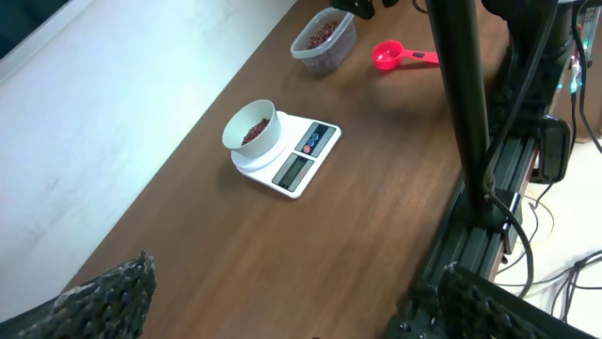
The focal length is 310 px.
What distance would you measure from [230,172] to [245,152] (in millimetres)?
129

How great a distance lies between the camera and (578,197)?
37.5 cm

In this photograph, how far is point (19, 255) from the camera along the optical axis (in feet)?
2.18

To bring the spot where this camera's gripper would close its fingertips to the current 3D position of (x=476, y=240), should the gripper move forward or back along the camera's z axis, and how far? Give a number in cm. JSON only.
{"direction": "forward", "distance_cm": 23.4}

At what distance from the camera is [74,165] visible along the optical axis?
706 millimetres

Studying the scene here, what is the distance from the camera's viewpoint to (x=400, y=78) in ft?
1.85

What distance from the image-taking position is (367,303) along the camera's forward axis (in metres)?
0.36

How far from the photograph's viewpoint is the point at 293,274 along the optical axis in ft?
1.43

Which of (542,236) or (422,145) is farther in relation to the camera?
(422,145)

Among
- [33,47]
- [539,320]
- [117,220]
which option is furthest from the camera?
[117,220]

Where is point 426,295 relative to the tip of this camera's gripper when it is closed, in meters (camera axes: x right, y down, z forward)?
(0.135, 0.100, 0.229)

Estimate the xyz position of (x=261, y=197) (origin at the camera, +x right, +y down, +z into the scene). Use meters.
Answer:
(-0.075, 0.050, 0.565)

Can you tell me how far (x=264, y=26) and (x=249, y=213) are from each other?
2.337 ft

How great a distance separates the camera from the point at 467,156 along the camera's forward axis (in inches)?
11.32

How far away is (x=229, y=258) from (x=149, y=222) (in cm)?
30.6

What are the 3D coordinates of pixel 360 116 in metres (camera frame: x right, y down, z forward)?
(0.108, -0.098, 0.560)

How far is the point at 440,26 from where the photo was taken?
0.672 ft

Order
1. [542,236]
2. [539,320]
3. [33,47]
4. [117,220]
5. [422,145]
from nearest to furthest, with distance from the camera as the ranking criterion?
[539,320] → [542,236] → [422,145] → [33,47] → [117,220]

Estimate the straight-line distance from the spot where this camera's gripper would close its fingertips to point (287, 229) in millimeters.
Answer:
399

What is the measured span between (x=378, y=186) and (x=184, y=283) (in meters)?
0.37

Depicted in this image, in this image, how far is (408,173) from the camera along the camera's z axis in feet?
1.44

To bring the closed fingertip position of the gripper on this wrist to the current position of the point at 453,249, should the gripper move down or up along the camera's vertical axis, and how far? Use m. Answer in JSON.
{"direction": "down", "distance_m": 0.054}

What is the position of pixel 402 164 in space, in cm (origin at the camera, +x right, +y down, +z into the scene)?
(15.0, -0.8, 45.4)

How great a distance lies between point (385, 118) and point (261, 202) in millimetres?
264

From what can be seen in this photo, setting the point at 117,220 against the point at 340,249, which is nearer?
the point at 340,249

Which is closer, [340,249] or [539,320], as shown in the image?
[539,320]

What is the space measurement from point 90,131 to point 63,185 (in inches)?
5.41
